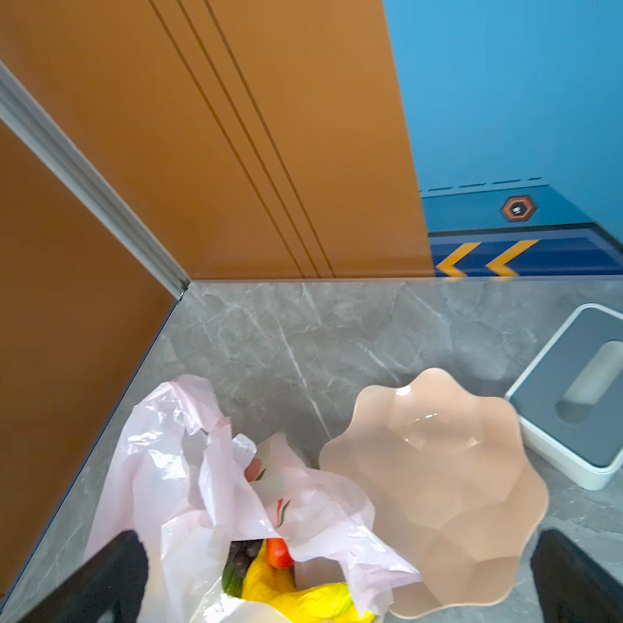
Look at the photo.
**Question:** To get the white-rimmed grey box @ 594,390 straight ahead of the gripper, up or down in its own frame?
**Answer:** In the gripper frame, the vertical direction toward the white-rimmed grey box @ 594,390 is down.

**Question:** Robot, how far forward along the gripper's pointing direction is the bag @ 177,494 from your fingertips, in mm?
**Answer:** 186 mm or so.

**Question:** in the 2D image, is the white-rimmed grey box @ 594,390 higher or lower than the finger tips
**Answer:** In the 2D image, the white-rimmed grey box @ 594,390 appears higher than the finger tips.

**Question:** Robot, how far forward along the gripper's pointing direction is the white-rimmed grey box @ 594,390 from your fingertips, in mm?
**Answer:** 304 mm or so.

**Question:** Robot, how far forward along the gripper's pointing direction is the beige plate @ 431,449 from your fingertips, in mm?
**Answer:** 330 mm or so.

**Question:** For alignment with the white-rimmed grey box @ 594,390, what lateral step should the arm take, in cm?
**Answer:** Roughly 28.1 cm to the right for the white-rimmed grey box @ 594,390.

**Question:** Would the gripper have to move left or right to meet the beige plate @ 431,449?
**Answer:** Right, as far as I can tell.

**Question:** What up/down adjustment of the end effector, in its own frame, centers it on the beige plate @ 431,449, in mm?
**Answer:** For the arm to point straight at the beige plate @ 431,449, its up/down shift in the gripper's own frame is 267 mm down.

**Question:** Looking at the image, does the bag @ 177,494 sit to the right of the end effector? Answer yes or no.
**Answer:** no

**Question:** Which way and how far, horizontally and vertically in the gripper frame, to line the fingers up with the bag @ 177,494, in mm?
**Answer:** In the tool frame, pointing the fingers straight at the bag @ 177,494 calls for a shift of 155 mm to the left and 188 mm down.

